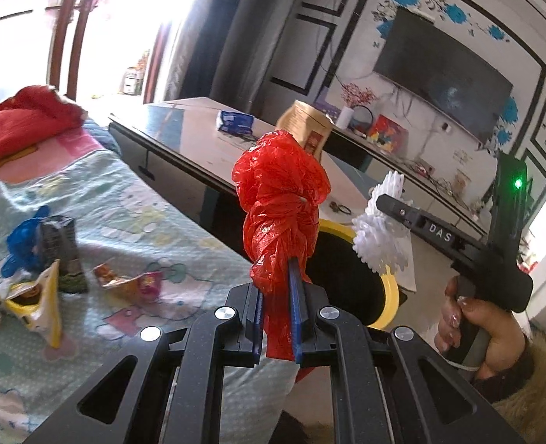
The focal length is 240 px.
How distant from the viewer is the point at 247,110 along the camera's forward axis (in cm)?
208.7

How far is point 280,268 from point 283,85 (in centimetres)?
244.6

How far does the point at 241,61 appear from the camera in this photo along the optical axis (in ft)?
5.93

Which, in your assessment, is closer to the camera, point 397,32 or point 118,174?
point 118,174

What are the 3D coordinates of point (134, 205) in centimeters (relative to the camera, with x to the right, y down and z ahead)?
(-18.7, -2.1, 28.6)

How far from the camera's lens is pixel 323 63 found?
1882mm

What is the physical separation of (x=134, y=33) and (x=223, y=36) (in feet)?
3.61

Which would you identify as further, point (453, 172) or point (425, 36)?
point (453, 172)

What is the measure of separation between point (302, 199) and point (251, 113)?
7.470 feet

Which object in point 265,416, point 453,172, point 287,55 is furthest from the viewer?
point 287,55

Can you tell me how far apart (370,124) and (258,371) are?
2.22 m

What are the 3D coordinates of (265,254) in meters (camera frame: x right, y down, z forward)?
(-0.003, 0.015, 0.111)

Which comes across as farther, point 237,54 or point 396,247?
point 237,54

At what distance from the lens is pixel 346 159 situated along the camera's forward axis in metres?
1.82

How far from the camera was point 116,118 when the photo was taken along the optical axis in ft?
2.53

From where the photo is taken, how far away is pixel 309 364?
6.6 centimetres

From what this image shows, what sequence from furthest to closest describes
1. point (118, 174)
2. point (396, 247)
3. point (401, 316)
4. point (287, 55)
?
point (287, 55)
point (401, 316)
point (118, 174)
point (396, 247)

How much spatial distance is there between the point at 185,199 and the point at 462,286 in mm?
796

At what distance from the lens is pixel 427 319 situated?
47.33 inches

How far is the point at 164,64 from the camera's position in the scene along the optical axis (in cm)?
140.9

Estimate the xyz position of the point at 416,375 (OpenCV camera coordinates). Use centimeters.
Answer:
(3.8, 4.2, 4.6)

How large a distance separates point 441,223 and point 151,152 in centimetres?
85.8

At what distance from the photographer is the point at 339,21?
5.250 ft
